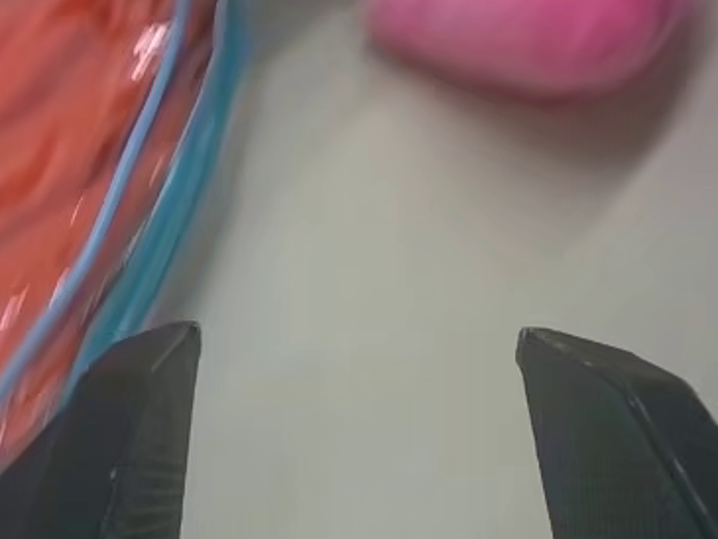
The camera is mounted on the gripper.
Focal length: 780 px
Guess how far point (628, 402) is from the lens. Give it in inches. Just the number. 2.9
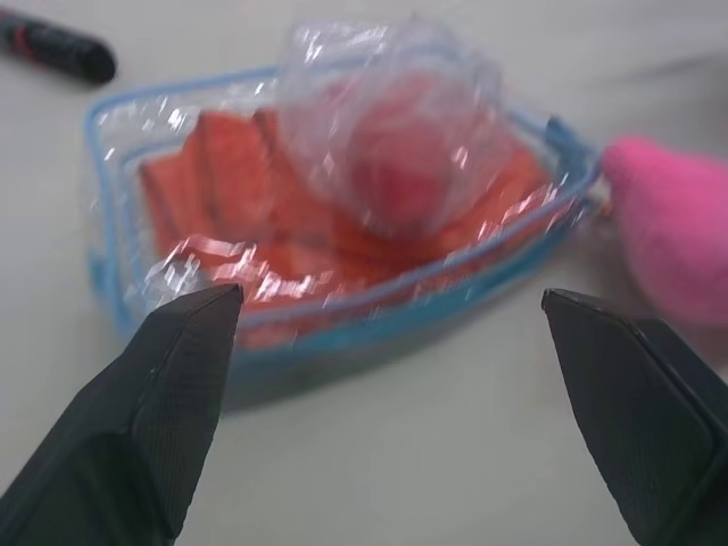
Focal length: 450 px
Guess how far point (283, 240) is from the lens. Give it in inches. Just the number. 7.3
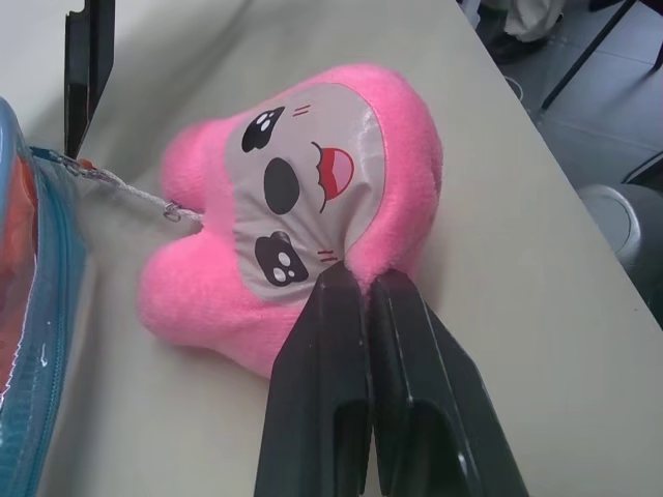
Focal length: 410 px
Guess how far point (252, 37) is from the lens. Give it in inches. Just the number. 11.4
